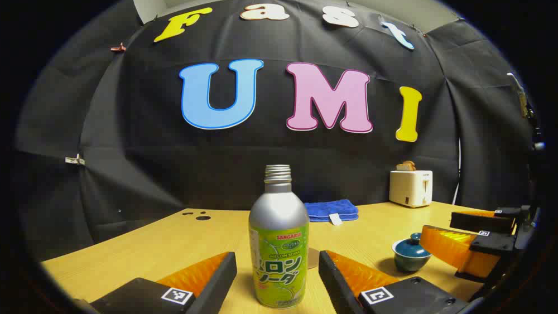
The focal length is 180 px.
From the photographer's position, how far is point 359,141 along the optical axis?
2.217 ft

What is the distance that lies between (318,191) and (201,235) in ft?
1.542

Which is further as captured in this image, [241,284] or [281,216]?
[241,284]

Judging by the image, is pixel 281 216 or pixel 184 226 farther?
pixel 184 226

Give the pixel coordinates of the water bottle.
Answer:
[279, 238]

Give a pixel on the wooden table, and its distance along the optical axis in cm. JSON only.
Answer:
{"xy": [367, 239], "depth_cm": 34.9}

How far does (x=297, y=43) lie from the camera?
0.613m

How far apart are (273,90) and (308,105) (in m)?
0.145

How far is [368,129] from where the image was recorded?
66.8cm

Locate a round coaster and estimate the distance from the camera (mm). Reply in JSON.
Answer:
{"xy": [313, 257], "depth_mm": 285}

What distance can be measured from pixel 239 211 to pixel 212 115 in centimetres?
43.2

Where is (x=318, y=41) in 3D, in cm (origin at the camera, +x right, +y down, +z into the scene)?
(17.2, -58.4, 61.8)

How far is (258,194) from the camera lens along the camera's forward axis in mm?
674

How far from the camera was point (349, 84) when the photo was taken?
637 mm

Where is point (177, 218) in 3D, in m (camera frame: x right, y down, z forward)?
(-0.376, 0.250, 0.546)

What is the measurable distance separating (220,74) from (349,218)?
0.757 meters

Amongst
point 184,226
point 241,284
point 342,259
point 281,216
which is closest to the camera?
point 342,259

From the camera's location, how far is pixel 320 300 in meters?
0.153

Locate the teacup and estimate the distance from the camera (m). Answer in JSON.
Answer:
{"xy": [410, 254], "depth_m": 0.164}

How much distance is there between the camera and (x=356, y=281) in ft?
0.250

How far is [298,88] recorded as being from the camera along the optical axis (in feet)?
2.044
